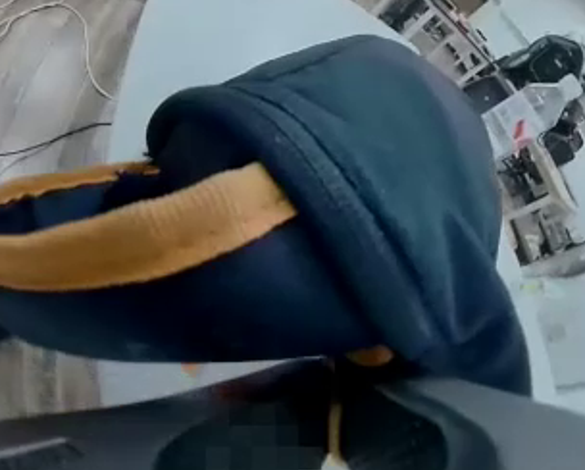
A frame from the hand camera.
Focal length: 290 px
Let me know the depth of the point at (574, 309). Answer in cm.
Looks like 54.7 cm.

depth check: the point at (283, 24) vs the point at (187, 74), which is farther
The point at (283, 24), it's more distant.

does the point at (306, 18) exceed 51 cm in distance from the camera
No

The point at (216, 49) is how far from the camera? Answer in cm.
The point at (216, 49) sits about 22.3 cm away.

